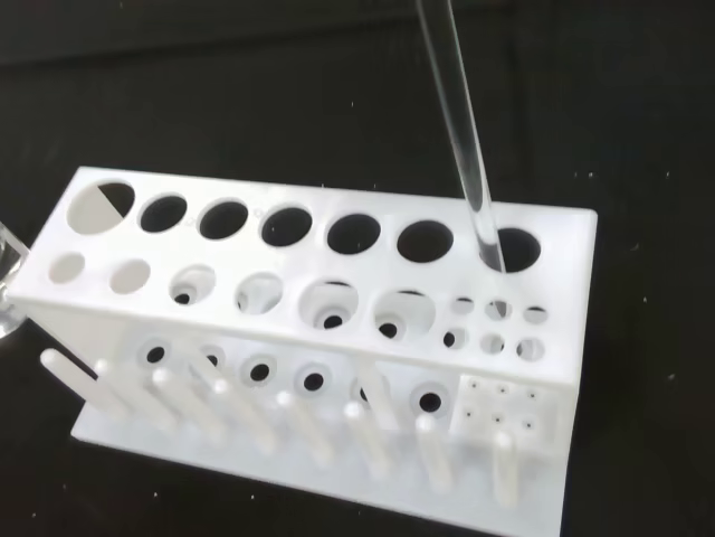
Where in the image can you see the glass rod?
(461, 134)

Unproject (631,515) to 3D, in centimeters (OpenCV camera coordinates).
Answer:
(10.7, 9.7, 27.2)

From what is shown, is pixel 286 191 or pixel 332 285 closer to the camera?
pixel 286 191

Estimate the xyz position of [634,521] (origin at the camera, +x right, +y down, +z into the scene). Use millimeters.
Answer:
(107, 99, 270)

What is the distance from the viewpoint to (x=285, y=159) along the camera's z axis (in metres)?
0.414

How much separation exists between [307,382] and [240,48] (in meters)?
0.265

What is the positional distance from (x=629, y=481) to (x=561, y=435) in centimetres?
4.8

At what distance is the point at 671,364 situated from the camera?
0.301 meters

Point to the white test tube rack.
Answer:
(313,324)

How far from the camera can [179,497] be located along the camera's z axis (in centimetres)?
31.1

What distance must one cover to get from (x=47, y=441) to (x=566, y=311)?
0.849 feet

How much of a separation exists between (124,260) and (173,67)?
0.818 ft

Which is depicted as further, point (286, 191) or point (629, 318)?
point (629, 318)

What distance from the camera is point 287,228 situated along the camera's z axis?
13.81 inches

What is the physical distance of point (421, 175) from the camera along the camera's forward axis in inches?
15.23

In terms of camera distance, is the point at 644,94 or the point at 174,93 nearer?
the point at 644,94

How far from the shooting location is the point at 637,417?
29.2 centimetres

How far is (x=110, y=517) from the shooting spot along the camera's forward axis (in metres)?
0.312

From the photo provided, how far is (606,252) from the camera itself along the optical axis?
33.8 cm
